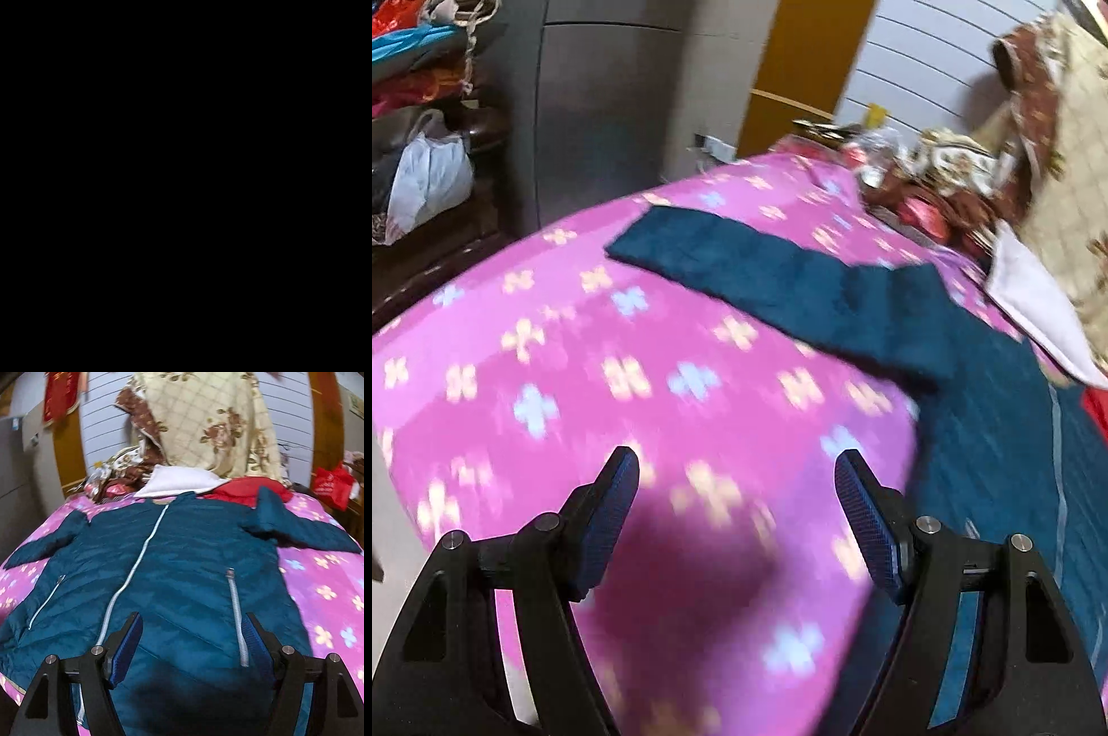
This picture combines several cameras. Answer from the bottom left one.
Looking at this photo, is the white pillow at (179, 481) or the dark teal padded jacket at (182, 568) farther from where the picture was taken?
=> white pillow
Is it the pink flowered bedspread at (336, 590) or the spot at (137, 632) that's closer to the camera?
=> spot at (137, 632)
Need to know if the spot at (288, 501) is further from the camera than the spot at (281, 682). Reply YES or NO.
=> YES
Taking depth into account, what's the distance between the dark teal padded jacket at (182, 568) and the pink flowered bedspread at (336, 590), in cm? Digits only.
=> 32.1
